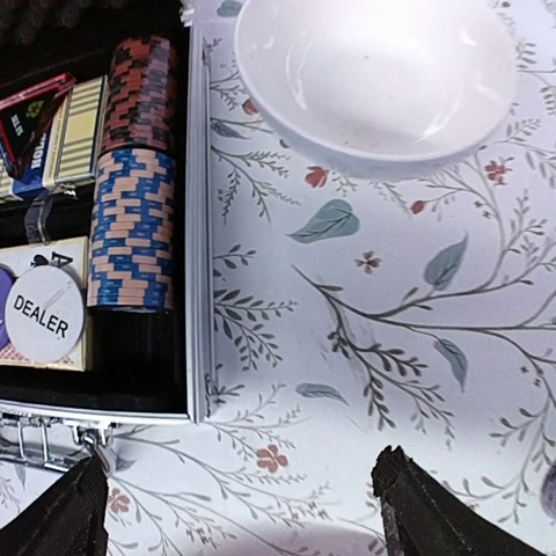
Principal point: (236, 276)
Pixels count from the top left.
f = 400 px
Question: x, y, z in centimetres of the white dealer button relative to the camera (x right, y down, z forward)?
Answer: (-9.1, 1.7, 17.2)

